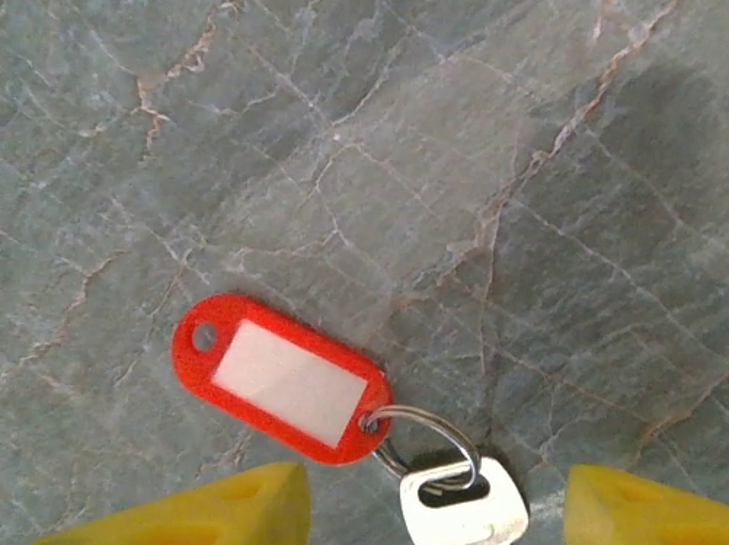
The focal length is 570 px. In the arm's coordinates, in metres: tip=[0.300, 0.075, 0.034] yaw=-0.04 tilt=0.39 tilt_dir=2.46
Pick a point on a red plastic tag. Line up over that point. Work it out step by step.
Red plastic tag: pixel (278, 381)
Where the gripper would land: (468, 436)
Gap right in the picture ≈ -0.037 m
Gap up in the picture ≈ 0.010 m
Picture right, in the arm's axes = (cos(yaw), sin(yaw)) = (cos(-0.04), sin(-0.04)) = (0.999, -0.040)
Picture up, in the arm's axes = (-sin(yaw), cos(yaw)) = (0.040, 0.999)
Move = gap right × picture right + gap up × picture up = -0.037 × (0.999, -0.040) + 0.010 × (0.040, 0.999) = (-0.037, 0.011) m
New position = tip + move = (0.300, 0.075) + (-0.037, 0.011) = (0.263, 0.086) m
Distance to move = √((-0.037)² + 0.011²) = 0.039 m
Lined up to begin with (within 0.02 m)? 0.039 ≥ 0.02, so no
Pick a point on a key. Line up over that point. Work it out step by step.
Key: pixel (463, 515)
Where the gripper would land: (468, 436)
Gap right in the picture ≈ 0.000 m
Gap up in the picture ≈ -0.016 m
Picture right, in the arm's axes = (cos(yaw), sin(yaw)) = (cos(-0.04), sin(-0.04)) = (0.999, -0.040)
Picture up, in the arm's axes = (-sin(yaw), cos(yaw)) = (0.040, 0.999)
Move = gap right × picture right + gap up × picture up = 0.000 × (0.999, -0.040) + (-0.016) × (0.040, 0.999) = (-0.001, -0.016) m
New position = tip + move = (0.300, 0.075) + (-0.001, -0.016) = (0.299, 0.059) m
Distance to move = √((-0.001)² + (-0.016)²) = 0.016 m
Lined up to begin with (within 0.02 m)? 0.016 < 0.02, so yes
